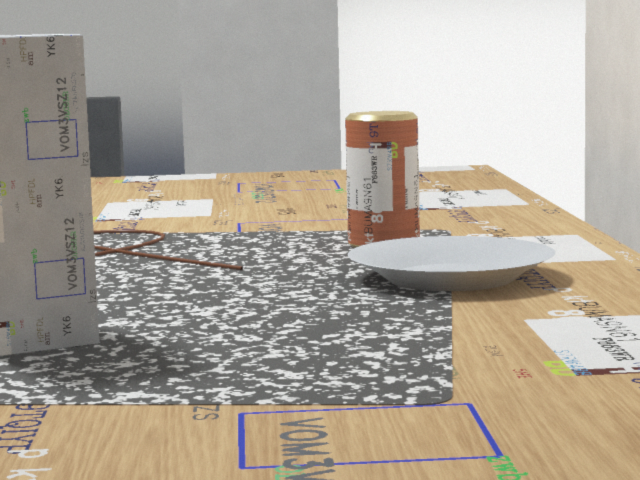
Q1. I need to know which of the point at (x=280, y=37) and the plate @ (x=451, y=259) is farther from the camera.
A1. the point at (x=280, y=37)

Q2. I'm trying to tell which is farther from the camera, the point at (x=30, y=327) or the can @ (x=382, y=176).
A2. the can @ (x=382, y=176)

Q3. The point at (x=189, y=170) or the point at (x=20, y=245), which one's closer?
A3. the point at (x=20, y=245)

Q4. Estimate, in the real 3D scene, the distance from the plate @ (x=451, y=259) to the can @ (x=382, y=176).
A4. 11.6 centimetres

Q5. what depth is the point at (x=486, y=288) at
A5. 105.7 centimetres

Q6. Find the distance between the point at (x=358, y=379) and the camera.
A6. 80.5 centimetres

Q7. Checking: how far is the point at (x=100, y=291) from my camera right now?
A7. 108.8 centimetres

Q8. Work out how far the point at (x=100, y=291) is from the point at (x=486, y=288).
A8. 30.3 centimetres

